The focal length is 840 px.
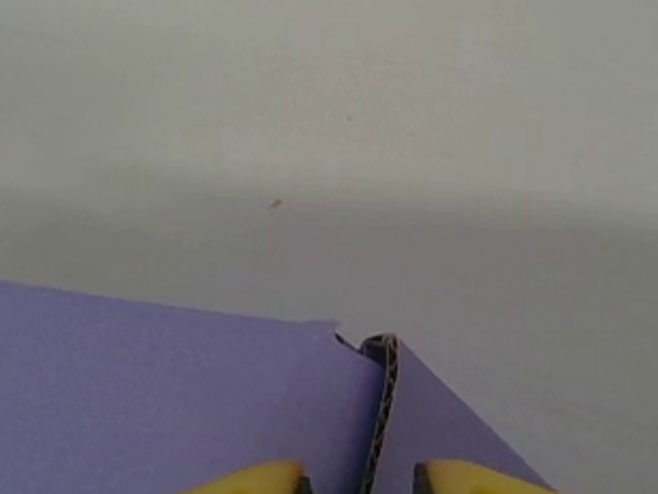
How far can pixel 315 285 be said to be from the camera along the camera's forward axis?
0.228 m

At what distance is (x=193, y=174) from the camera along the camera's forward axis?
10.42 inches

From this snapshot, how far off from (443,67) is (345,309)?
0.252ft

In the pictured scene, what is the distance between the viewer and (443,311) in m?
0.209

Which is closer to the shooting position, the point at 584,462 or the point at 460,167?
the point at 584,462

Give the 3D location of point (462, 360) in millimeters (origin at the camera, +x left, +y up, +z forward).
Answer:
(-32, -27, 201)

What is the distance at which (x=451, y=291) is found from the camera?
0.210 m

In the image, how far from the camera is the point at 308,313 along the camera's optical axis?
226 mm

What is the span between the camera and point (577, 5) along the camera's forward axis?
0.229 metres

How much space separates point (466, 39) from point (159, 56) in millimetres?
116

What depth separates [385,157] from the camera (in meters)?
0.236

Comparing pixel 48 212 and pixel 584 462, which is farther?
pixel 48 212

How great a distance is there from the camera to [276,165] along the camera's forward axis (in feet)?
0.826

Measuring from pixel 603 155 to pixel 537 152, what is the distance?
17 mm

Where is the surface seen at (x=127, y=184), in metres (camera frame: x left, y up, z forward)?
(0.066, 0.021, 0.276)

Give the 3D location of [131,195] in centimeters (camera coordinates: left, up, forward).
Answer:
(6.4, 1.7, 27.3)

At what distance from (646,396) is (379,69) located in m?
0.123

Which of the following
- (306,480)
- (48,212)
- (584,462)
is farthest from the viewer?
(48,212)

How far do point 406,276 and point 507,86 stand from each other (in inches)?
2.38

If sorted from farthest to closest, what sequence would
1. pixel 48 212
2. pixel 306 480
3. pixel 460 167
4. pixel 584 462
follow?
pixel 48 212
pixel 460 167
pixel 584 462
pixel 306 480

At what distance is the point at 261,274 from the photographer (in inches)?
9.35

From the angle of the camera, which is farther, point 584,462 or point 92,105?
point 92,105

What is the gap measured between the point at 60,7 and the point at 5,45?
2.8cm
